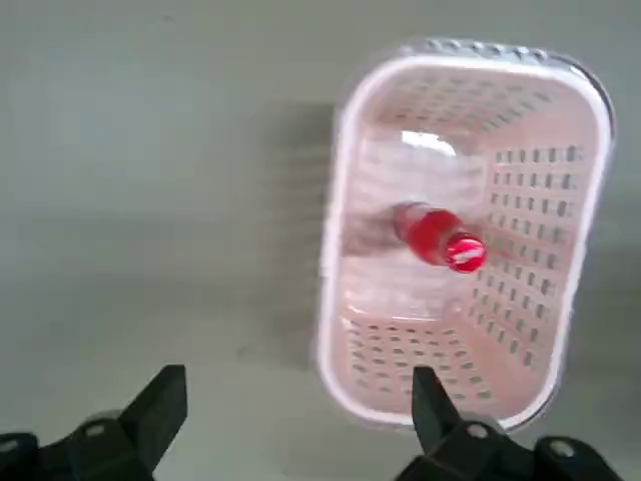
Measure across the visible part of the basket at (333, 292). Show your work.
Actual span ≈ 20.0 cm
Edge pixels: (325, 222), (585, 249)
Span in the image = sqrt((585 - 325)^2 + (249 - 222)^2) = 261 px
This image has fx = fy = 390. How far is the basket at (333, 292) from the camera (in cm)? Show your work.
Depth = focal length * actual span / span in the image = 390 * 20.0 / 261 = 29.9 cm
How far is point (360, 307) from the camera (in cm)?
47.6
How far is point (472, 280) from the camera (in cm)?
45.7
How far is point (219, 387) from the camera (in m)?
0.506
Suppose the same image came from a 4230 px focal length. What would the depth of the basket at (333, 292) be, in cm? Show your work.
Depth = focal length * actual span / span in the image = 4230 * 20.0 / 261 = 324.1 cm
